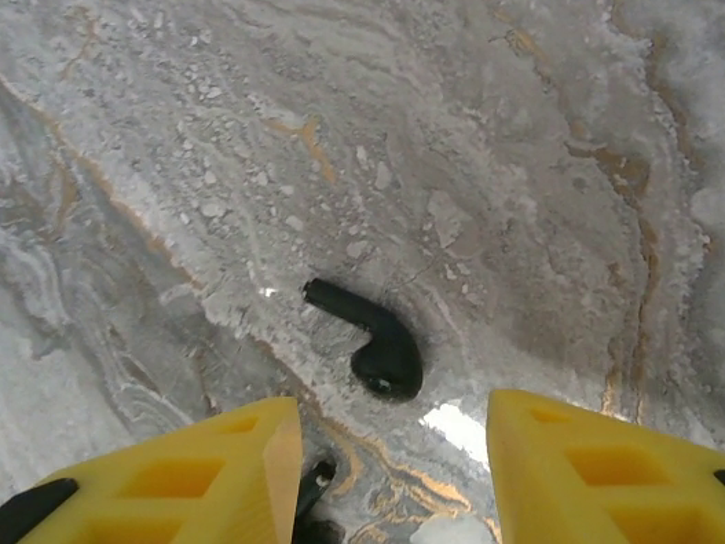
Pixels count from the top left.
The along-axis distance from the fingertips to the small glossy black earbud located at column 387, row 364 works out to 0.6 inches.
